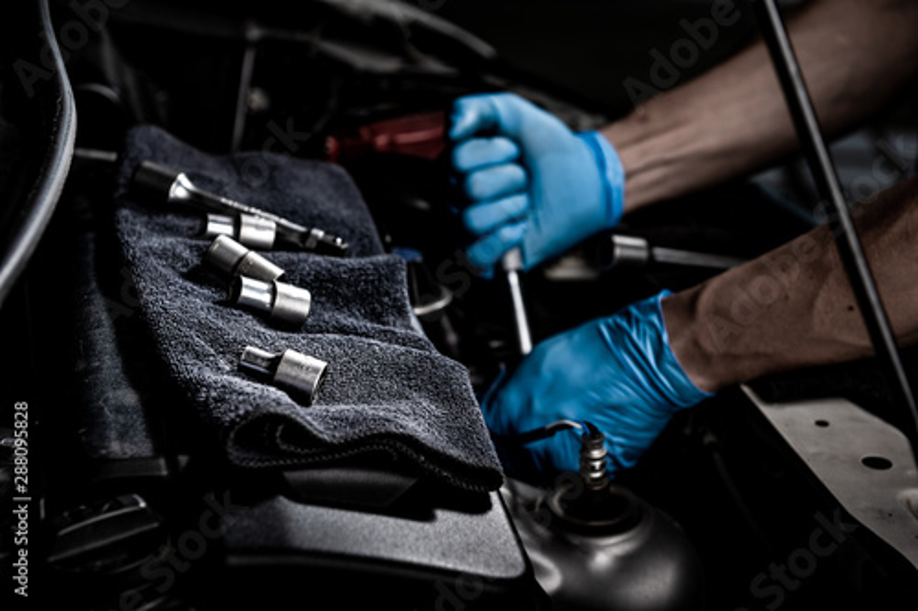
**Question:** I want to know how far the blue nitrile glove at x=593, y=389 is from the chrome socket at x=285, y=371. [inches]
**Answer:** about 14.5 in

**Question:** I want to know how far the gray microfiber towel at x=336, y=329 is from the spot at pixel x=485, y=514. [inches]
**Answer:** about 7.0 in

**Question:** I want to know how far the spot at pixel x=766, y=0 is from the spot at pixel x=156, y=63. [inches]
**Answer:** about 34.8 in

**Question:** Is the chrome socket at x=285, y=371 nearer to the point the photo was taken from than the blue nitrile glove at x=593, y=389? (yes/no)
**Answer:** yes

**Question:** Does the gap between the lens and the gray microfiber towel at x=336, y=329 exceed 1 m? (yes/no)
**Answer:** no

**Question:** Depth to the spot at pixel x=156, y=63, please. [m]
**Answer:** about 1.365 m

